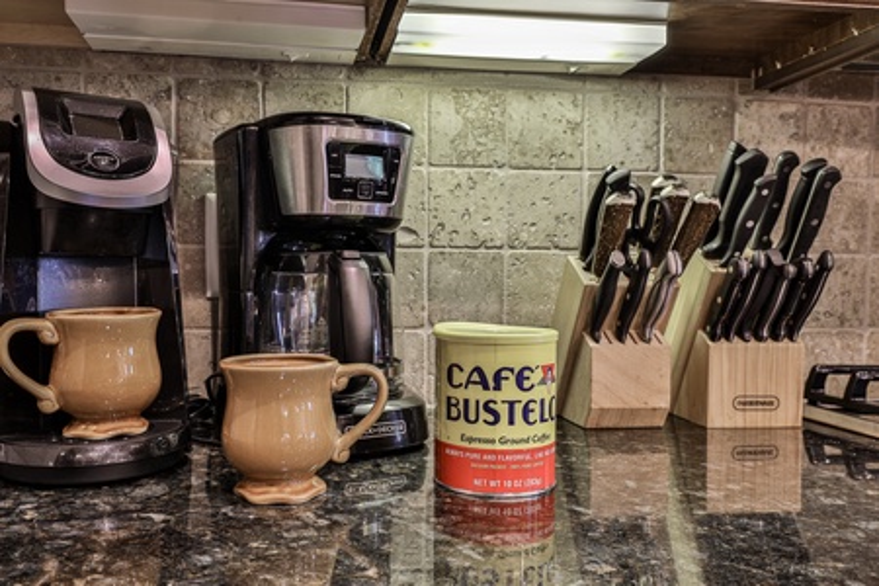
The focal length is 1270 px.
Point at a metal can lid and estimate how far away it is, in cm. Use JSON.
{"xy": [493, 333], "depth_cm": 105.3}
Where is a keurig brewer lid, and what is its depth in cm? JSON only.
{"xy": [94, 149], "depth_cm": 109.9}
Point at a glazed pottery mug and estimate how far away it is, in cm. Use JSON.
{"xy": [288, 422], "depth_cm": 102.6}
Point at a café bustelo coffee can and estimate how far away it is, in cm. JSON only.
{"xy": [495, 409], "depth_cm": 104.7}
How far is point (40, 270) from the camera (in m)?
1.14
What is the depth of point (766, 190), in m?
1.34
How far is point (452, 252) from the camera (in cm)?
148.7
